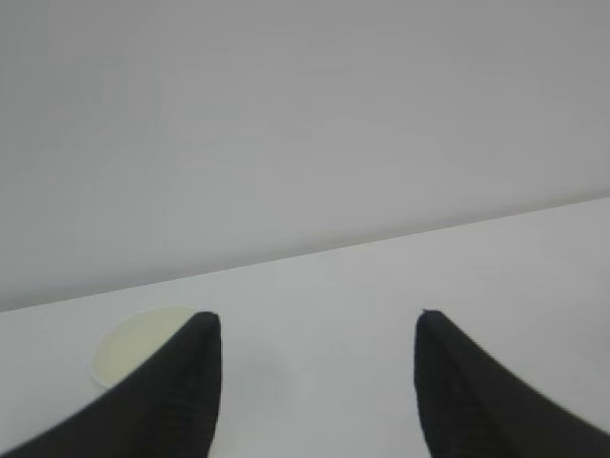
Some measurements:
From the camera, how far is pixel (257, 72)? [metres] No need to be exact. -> Around 0.46 m.
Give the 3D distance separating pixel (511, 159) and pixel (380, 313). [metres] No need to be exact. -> Around 0.29 m.
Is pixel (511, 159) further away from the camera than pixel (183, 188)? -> Yes.
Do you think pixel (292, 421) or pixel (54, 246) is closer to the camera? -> Pixel (292, 421).
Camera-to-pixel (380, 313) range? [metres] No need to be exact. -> Around 0.45 m.
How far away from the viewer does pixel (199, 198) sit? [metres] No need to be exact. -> Around 0.51 m.
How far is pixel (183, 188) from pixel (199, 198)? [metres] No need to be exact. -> Around 0.02 m.
